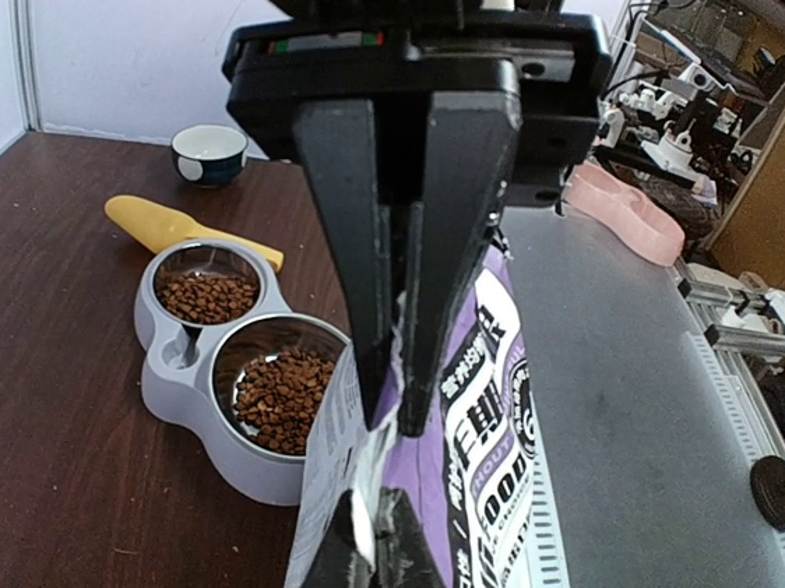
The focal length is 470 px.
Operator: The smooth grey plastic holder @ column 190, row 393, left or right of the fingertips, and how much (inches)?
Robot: 5.9 in left.
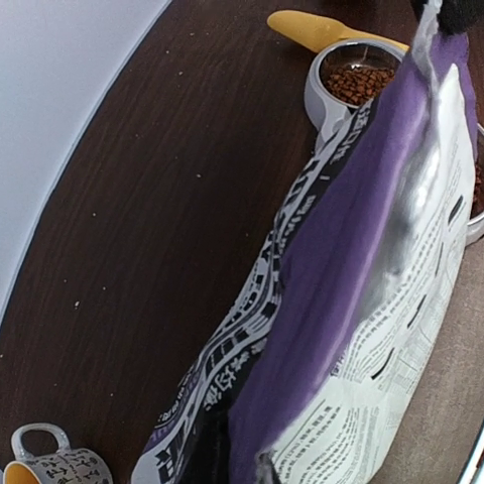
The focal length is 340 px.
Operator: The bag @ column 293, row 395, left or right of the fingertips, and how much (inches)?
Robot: 0.6 in right.
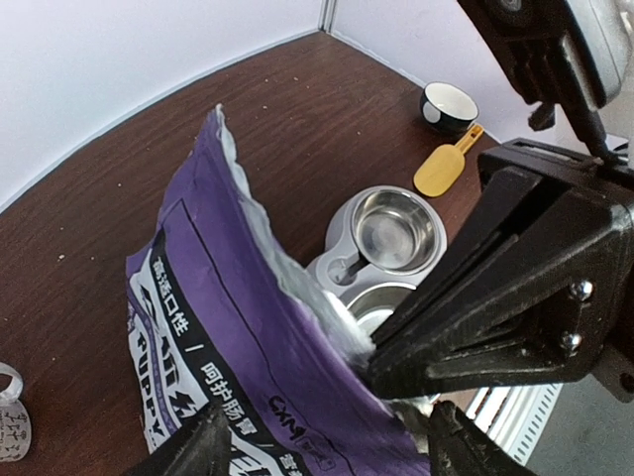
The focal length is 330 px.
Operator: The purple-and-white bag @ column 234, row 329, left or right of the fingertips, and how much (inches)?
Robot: 1.3 in left.
